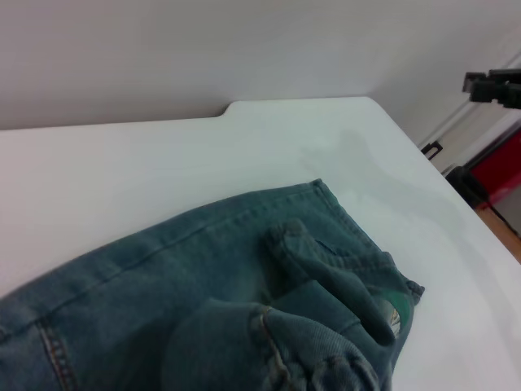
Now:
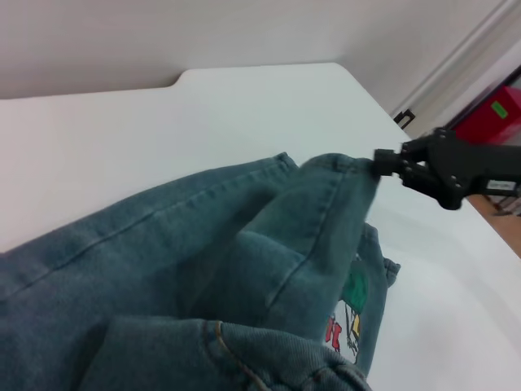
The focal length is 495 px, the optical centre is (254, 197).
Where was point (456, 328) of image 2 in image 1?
[477, 351]
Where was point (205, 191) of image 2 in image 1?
[249, 210]
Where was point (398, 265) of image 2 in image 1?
[422, 288]
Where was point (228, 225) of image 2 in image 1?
[268, 241]
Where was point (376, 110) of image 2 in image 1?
[405, 142]
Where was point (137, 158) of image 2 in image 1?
[191, 178]
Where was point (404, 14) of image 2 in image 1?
[435, 53]
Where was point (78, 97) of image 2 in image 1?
[142, 124]
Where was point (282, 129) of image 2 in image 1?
[317, 157]
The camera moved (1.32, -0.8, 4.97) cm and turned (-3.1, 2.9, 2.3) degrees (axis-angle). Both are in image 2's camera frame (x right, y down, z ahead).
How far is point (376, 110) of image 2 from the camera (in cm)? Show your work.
In image 1: (405, 142)
Lens distortion: small
With the camera's turn undone = (405, 142) rotated by (3.1, -2.9, -2.3) degrees = (376, 110)
Disparity in x = 376 - 376 = 0 px, too small to triangulate
Depth: about 80.6 cm
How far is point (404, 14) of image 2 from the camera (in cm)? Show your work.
In image 1: (435, 53)
Lens distortion: small
With the camera's turn undone = (435, 53) rotated by (3.1, -2.9, -2.3) degrees = (404, 19)
Disparity in y = 19 - 14 = 5 px, too small to triangulate
Depth: about 87.3 cm
